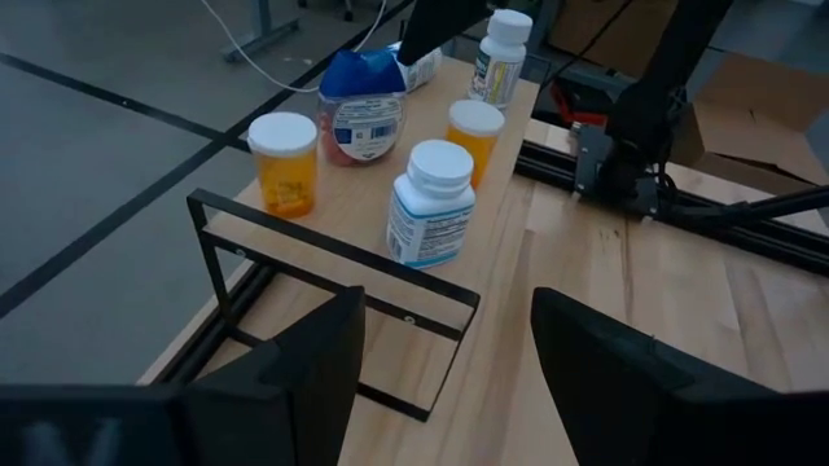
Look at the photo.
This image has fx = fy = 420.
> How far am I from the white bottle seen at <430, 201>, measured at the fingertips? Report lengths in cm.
15.3 cm.
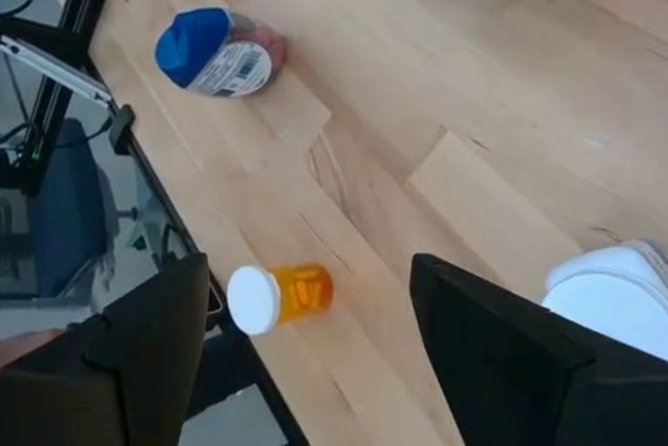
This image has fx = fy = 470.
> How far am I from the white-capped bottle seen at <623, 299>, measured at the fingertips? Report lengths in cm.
12.6 cm.
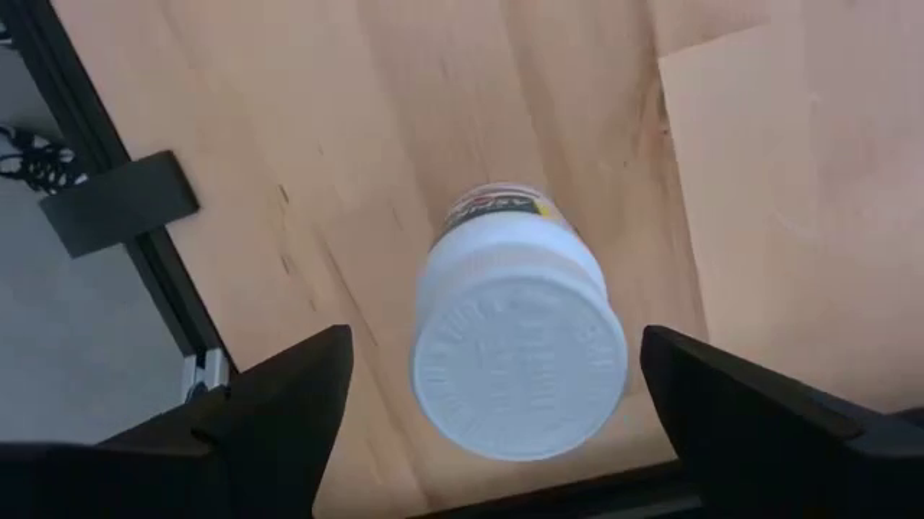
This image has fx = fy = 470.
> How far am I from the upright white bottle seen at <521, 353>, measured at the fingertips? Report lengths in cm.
2.1 cm.
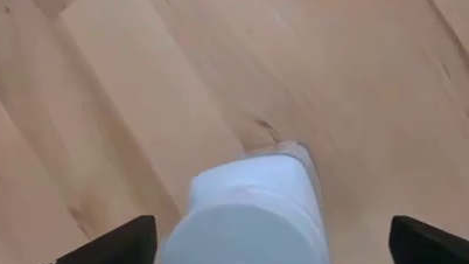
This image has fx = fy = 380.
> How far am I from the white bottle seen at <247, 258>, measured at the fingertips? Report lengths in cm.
2.6 cm.
